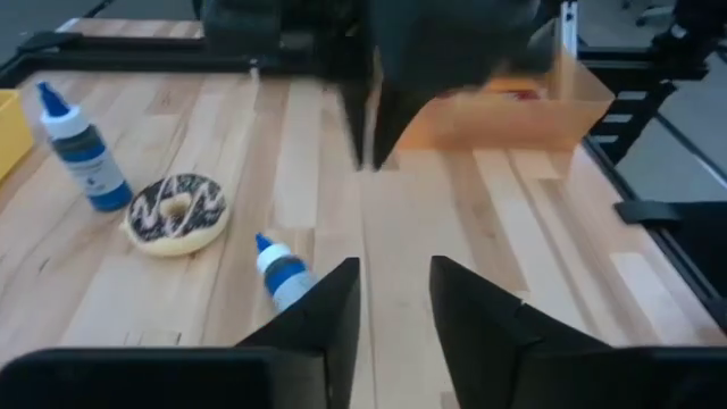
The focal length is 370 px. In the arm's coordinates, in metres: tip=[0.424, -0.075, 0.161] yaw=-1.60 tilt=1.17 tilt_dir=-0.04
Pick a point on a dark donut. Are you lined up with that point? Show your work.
Dark donut: at (176, 213)
Where the gripper would land if lowered vertically: below the image
Error right in the image ~ -0.168 m
Error up in the image ~ 0.157 m
Image right, in the arm's axes = (cos(yaw), sin(yaw)) = (cos(-1.60), sin(-1.60)) = (-0.029, -1.000)
Image up, in the arm's axes = (-sin(yaw), cos(yaw)) = (1.000, -0.029)
Move = error right * image right + error up * image up = -0.168 * (-0.029, -1.000) + 0.157 * (1.000, -0.029) = (0.162, 0.163) m
Goal = tip + move = (0.424, -0.075) + (0.162, 0.163) = (0.586, 0.088) m
Length of the move = sqrt(0.162**2 + 0.163**2) = 0.230 m
Lined up (within 0.02 m)? 0.230 >= 0.02, so no
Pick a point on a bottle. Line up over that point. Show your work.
Bottle: at (281, 270)
Where the gripper would land if lowered vertically: below the image
Error right in the image ~ -0.068 m
Error up in the image ~ 0.096 m
Image right, in the arm's axes = (cos(yaw), sin(yaw)) = (cos(-1.60), sin(-1.60)) = (-0.029, -1.000)
Image up, in the arm's axes = (-sin(yaw), cos(yaw)) = (1.000, -0.029)
Move = error right * image right + error up * image up = -0.068 * (-0.029, -1.000) + 0.096 * (1.000, -0.029) = (0.098, 0.065) m
Goal = tip + move = (0.424, -0.075) + (0.098, 0.065) = (0.522, -0.010) m
Length of the move = sqrt(0.098**2 + 0.065**2) = 0.118 m
Lined up to begin with (within 0.02 m)? 0.118 >= 0.02, so no
